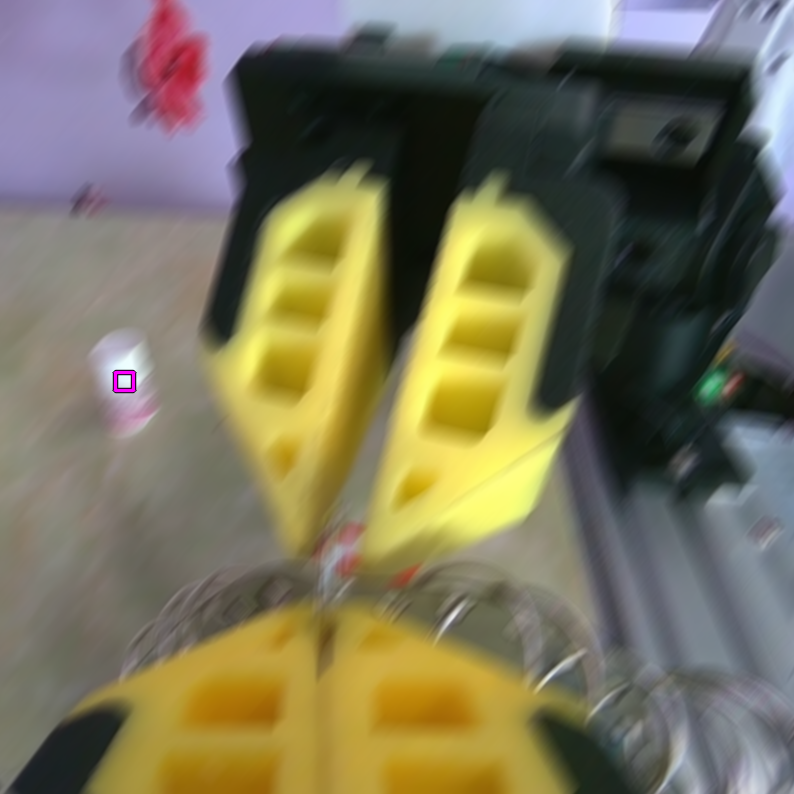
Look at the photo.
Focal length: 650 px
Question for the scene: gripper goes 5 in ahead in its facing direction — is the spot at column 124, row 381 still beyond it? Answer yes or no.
Yes.
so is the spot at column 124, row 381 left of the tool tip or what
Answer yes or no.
Yes.
